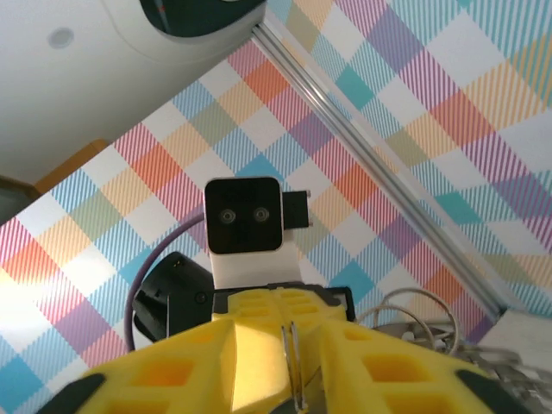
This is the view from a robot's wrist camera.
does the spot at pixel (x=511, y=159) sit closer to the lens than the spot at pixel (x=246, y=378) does no
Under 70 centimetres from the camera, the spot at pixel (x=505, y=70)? yes
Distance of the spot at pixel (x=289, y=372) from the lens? 9 centimetres
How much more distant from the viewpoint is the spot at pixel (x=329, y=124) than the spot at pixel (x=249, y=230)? 68 centimetres
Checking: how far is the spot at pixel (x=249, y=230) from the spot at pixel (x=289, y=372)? 10 centimetres
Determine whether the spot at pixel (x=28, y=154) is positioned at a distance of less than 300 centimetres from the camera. yes
